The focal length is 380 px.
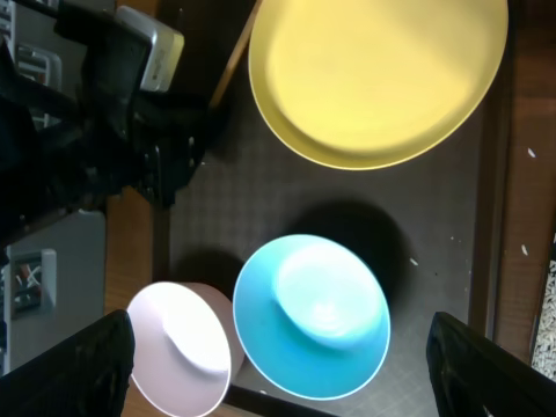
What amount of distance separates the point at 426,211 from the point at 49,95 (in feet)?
0.846

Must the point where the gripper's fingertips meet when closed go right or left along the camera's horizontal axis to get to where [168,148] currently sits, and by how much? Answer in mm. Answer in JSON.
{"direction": "left", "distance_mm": 76}

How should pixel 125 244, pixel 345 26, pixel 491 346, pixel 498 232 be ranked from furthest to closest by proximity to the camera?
pixel 125 244, pixel 345 26, pixel 498 232, pixel 491 346

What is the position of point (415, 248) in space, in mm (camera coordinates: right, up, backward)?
(103, -30, -282)

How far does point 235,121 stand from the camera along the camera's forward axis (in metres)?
0.341

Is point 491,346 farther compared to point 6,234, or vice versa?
point 6,234

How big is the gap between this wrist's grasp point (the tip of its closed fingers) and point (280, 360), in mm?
221

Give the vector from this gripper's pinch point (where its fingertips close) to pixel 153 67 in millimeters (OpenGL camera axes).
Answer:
(-77, 123, -139)

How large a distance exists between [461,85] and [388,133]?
2.28 inches

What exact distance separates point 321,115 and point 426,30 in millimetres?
96

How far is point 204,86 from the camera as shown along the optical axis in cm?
35.4

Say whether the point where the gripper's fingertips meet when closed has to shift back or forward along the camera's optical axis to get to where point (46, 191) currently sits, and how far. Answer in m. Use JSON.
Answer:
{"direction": "forward", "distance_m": 0.128}

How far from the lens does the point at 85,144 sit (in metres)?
0.238

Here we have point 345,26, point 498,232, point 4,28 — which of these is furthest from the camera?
point 4,28

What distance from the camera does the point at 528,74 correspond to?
24.7cm

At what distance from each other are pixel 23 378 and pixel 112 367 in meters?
0.029

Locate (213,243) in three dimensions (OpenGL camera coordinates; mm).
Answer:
(-61, -33, -357)

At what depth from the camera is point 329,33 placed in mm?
299

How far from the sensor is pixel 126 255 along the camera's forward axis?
1.331 ft

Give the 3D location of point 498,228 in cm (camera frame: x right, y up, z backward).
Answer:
(15.2, -1.4, -25.8)

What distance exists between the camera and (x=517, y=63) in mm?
250

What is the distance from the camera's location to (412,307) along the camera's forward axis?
0.284 metres

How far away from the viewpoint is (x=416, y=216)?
0.280 m

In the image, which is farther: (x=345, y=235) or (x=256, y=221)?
(x=256, y=221)

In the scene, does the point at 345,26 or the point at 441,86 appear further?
the point at 345,26

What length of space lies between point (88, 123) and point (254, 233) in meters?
0.160

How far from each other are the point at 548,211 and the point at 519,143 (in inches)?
1.92
